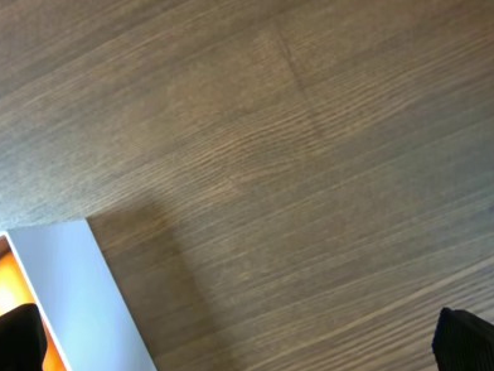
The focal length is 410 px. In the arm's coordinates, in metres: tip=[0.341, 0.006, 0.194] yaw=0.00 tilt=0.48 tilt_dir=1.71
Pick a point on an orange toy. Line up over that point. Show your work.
Orange toy: at (5, 289)
Going straight down, the gripper lands at: (271, 236)
Offset right in the image ~ -0.165 m
Offset up in the image ~ -0.030 m
Image right, in the arm's axes = (cos(yaw), sin(yaw)) = (cos(0.00), sin(0.00)) = (1.000, 0.000)
Image up, in the arm's axes = (-sin(yaw), cos(yaw)) = (0.000, 1.000)
Move = offset right * image right + offset up * image up = -0.165 * (1.000, 0.000) + (-0.030) * (0.000, 1.000) = (-0.165, -0.030) m
Target = tip + move = (0.341, 0.006) + (-0.165, -0.030) = (0.176, -0.024) m
Length of the move = sqrt((-0.165)**2 + (-0.030)**2) = 0.168 m
Lined up before the move (within 0.02 m)? 0.168 >= 0.02, so no
